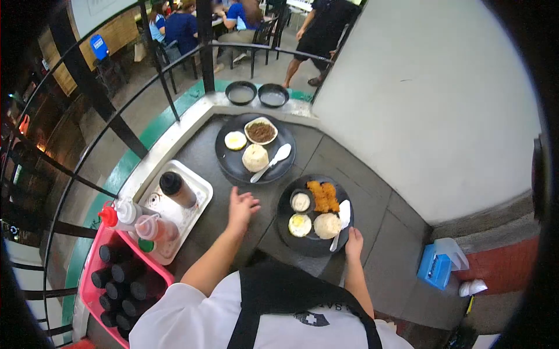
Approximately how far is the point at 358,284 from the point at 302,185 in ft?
1.200

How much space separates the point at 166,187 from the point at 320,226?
43.7 centimetres

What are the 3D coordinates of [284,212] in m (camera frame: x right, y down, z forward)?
(0.033, 0.099, 0.542)

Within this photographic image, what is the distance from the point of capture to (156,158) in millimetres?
484

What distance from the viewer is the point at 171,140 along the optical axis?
51.6 cm

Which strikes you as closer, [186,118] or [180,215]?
[180,215]

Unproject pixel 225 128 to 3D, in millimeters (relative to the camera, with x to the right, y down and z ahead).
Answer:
(-172, -181, 603)

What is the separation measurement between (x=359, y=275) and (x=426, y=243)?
1.757 ft

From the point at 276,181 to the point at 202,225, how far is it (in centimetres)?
27.4

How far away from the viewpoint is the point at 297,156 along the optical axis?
0.626 m

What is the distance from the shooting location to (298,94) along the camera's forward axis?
69.9cm

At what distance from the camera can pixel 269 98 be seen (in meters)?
0.595

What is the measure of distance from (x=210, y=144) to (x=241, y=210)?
0.276 meters

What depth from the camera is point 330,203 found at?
1.860 ft

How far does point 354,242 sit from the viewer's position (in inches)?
19.98

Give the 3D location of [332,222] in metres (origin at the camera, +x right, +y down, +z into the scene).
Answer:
(0.179, 0.131, 0.512)

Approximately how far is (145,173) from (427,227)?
1247 millimetres

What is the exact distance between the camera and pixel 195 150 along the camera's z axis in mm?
580

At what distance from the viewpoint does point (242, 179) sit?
0.563 meters
